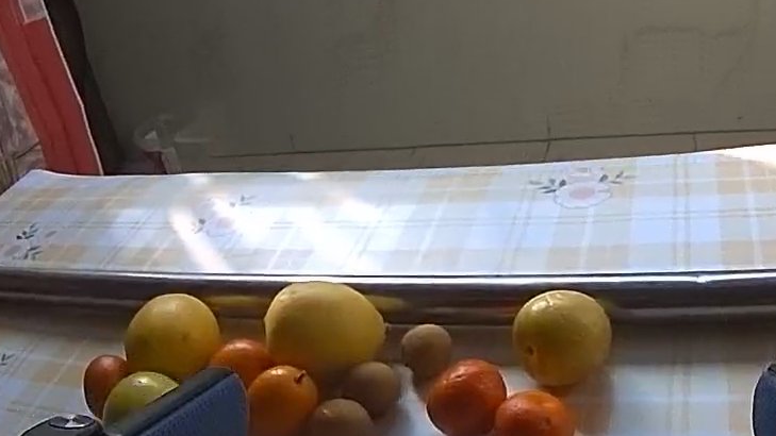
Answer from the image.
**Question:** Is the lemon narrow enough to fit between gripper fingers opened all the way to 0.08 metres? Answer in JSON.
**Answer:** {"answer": true}

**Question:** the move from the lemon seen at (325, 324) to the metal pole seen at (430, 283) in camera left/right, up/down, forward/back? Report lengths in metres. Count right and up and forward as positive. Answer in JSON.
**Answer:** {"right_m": 0.050, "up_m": 0.016, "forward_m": 0.043}

